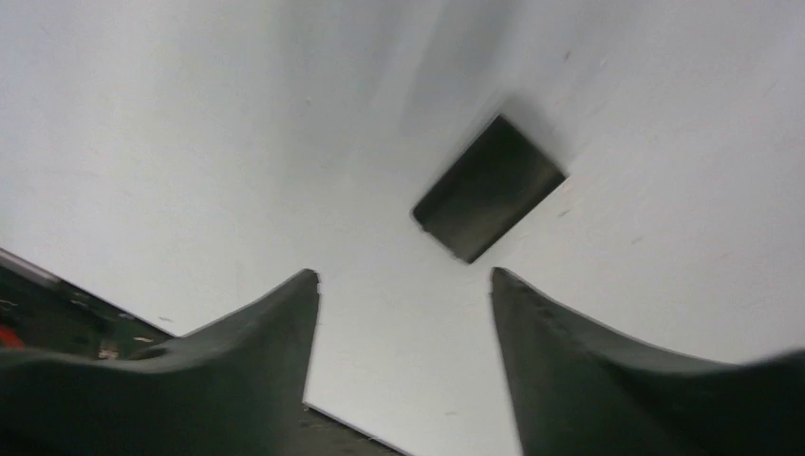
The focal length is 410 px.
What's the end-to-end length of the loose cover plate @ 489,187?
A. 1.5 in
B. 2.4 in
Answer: B
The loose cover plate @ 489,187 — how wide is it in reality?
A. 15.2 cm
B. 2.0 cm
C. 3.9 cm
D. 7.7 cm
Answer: C
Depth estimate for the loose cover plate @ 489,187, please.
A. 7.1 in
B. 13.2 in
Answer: A
